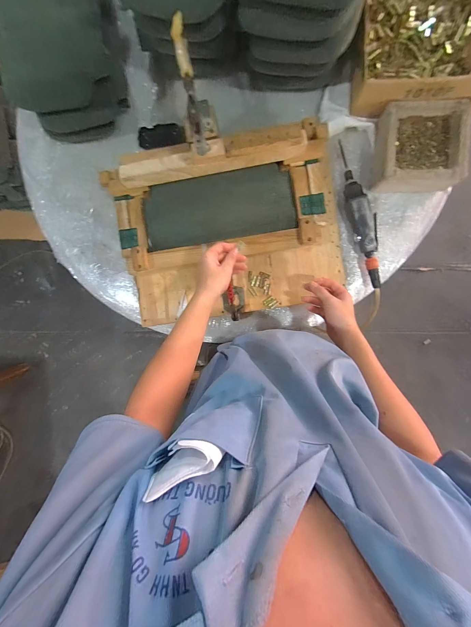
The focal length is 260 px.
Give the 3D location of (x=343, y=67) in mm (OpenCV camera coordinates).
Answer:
(254, -580, 600)

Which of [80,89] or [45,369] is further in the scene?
[45,369]

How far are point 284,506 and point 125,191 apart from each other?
703 millimetres

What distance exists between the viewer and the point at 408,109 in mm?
559

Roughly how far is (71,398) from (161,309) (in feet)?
4.507

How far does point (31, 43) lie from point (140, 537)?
0.876m

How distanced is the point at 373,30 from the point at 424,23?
115mm

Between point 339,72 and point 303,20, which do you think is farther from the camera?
point 339,72

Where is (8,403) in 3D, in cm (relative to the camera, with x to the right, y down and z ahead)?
(-140.8, 55.9, 158.0)

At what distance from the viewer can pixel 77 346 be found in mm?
1607

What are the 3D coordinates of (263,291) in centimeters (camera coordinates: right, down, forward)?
(7.3, -5.7, 65.8)

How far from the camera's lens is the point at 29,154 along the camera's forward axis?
2.356 feet

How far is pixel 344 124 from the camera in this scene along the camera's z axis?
593 mm

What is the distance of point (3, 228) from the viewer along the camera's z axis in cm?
154.7

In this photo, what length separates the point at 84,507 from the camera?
0.678 ft

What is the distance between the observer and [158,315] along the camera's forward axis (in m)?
0.691

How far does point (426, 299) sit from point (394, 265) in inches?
36.29

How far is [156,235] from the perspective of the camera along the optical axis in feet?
2.081

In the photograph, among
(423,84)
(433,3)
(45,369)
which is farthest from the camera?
(45,369)

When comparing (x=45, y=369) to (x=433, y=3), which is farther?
(x=45, y=369)

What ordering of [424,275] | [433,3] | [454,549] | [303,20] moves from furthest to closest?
1. [424,275]
2. [433,3]
3. [303,20]
4. [454,549]

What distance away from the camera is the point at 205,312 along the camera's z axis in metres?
0.473

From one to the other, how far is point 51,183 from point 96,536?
84.8cm
